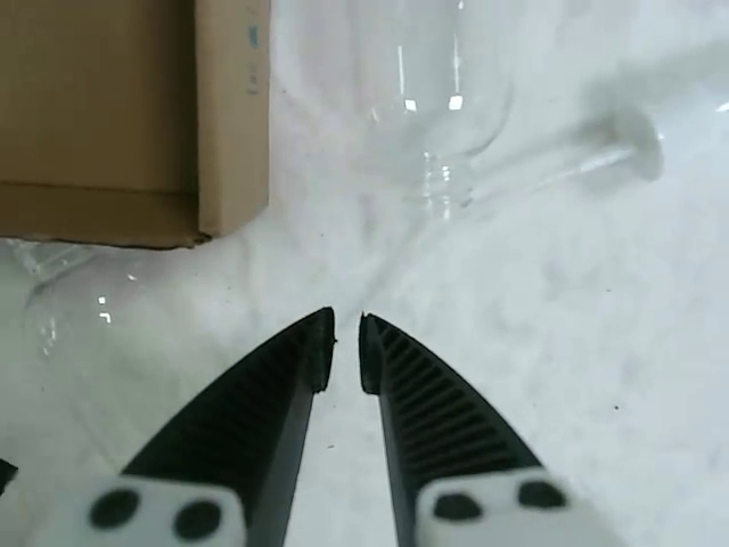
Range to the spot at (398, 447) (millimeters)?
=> Its depth is about 94 millimeters.
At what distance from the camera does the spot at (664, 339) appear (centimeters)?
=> The spot at (664, 339) sits about 17.2 centimeters away.
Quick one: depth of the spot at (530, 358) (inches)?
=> I'd estimate 6.9 inches.
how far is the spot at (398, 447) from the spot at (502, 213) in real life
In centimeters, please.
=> Roughly 9.2 centimeters in a straight line.
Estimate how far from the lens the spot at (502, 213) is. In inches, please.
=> Roughly 6.4 inches from the viewpoint.
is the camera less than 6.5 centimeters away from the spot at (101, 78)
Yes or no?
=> No.
